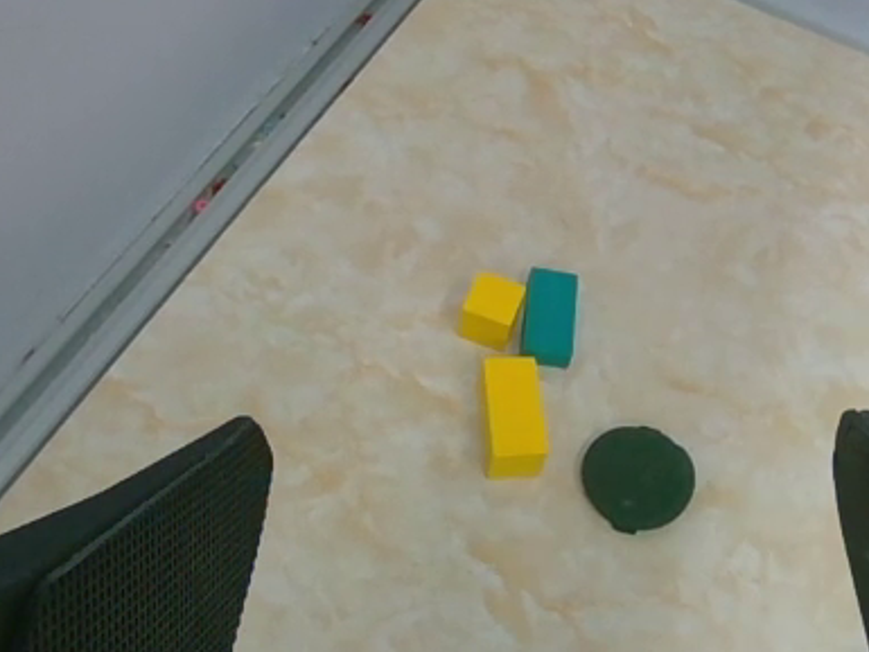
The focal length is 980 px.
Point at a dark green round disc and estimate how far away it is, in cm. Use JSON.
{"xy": [637, 468], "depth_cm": 45.3}
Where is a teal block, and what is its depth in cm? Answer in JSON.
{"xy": [551, 285], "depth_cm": 49.6}
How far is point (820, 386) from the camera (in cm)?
50.6
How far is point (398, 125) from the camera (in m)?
0.556
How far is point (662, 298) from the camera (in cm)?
52.1
